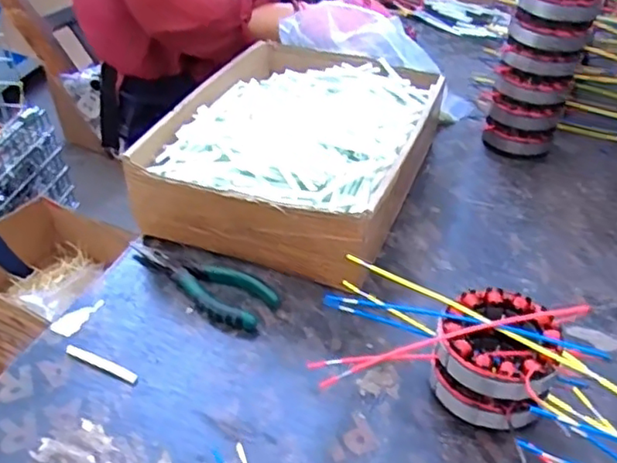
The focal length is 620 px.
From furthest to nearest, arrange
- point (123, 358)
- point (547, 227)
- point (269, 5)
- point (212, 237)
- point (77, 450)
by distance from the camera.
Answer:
point (269, 5)
point (547, 227)
point (212, 237)
point (123, 358)
point (77, 450)

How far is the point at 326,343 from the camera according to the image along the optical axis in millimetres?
509

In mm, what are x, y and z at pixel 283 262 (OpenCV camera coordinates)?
(-22, 27, 553)

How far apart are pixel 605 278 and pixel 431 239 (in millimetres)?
164

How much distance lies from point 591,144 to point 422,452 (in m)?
0.502

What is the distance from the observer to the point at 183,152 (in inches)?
23.74

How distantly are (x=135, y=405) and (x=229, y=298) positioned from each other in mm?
124

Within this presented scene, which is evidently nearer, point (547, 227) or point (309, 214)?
point (309, 214)

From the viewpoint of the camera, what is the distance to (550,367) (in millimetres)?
415

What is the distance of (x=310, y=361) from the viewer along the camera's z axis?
0.485 metres

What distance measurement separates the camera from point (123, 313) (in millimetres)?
538

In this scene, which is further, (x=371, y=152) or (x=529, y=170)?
(x=529, y=170)

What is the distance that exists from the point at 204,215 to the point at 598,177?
1.494ft

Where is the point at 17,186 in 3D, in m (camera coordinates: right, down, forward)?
(-0.572, -0.089, 1.217)

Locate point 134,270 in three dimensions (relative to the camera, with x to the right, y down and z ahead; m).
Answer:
(-0.162, 0.036, 0.575)

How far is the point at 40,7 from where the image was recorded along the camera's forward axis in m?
1.113

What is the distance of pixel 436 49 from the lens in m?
0.995

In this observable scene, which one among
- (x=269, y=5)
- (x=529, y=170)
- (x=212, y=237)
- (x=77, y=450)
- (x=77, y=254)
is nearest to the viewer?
(x=77, y=450)

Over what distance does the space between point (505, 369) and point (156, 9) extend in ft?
2.192

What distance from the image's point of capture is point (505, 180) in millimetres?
712

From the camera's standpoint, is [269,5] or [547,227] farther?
[269,5]

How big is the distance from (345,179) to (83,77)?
0.678m

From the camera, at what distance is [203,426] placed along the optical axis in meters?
0.454
